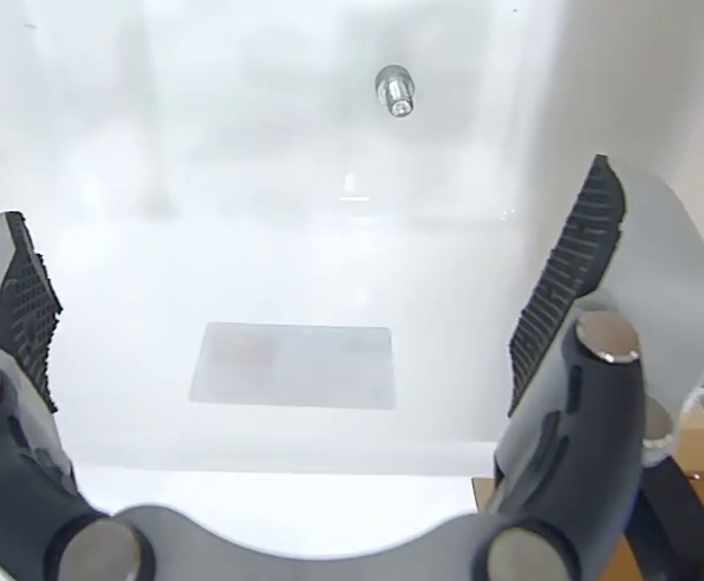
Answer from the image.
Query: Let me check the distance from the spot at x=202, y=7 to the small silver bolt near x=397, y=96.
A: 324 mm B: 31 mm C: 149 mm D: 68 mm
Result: D
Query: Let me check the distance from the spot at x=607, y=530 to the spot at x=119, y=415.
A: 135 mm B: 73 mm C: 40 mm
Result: A
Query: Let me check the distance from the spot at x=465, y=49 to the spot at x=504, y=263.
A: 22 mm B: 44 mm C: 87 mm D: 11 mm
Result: C
